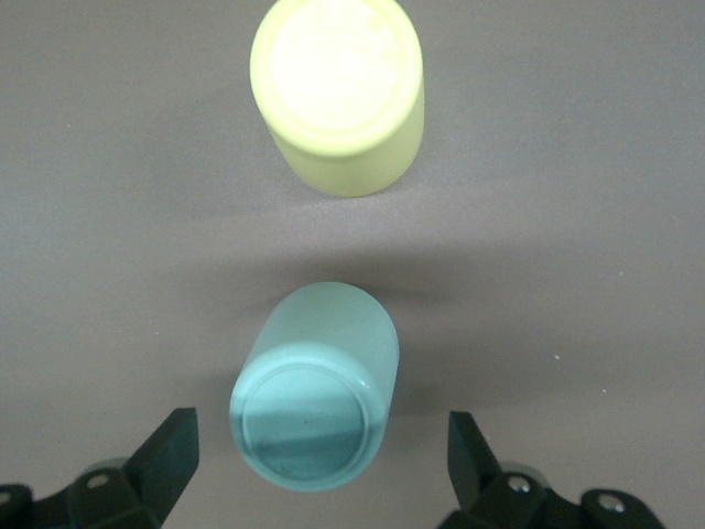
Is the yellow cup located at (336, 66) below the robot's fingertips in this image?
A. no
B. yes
A

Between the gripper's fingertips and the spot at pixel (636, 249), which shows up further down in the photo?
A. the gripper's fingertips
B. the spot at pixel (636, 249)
A

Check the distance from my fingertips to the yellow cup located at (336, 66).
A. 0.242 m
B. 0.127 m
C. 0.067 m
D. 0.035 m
B

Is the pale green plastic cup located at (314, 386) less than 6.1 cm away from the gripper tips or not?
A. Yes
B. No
A

